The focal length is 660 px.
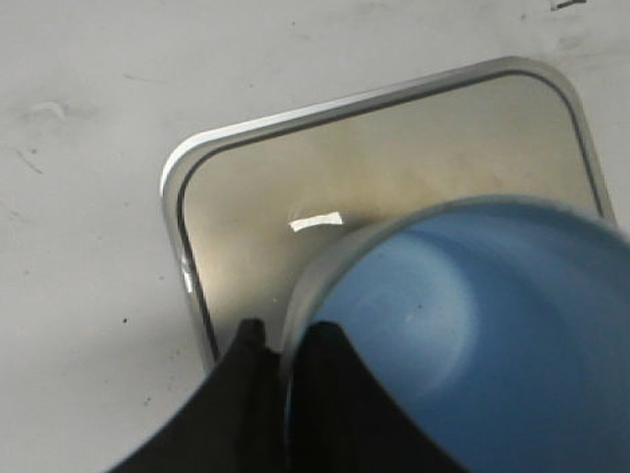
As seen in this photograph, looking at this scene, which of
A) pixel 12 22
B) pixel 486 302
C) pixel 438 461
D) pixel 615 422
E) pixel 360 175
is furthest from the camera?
pixel 12 22

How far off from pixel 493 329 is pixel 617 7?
15.3cm

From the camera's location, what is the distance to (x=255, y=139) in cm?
20.4

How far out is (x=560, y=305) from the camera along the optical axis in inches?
6.67

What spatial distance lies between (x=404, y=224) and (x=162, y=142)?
0.102m

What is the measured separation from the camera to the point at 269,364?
10.8 centimetres

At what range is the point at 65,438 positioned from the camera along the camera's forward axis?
23.2 centimetres

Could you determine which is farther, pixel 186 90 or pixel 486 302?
pixel 186 90

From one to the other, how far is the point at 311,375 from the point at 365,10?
17.7 cm

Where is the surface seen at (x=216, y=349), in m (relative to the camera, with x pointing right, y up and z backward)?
(-0.030, -0.035, -0.203)

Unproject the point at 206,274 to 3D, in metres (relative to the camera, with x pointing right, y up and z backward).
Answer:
(-0.033, -0.012, -0.202)

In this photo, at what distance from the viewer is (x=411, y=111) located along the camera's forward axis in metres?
0.209

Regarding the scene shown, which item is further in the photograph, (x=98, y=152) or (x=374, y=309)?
(x=98, y=152)

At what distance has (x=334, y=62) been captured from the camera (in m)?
0.243

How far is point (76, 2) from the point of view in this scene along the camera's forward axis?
0.236m

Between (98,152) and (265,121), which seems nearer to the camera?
(265,121)

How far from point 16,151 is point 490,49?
0.585 feet

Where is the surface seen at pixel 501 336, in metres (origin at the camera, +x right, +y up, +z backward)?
(0.050, -0.027, -0.182)

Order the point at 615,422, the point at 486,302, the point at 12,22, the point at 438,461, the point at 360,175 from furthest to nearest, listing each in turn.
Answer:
the point at 12,22
the point at 360,175
the point at 486,302
the point at 615,422
the point at 438,461

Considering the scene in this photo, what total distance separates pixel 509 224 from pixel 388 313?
4.3cm

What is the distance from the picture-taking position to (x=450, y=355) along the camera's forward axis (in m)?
0.191

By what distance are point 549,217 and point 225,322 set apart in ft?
0.323

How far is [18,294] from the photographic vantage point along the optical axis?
0.759ft
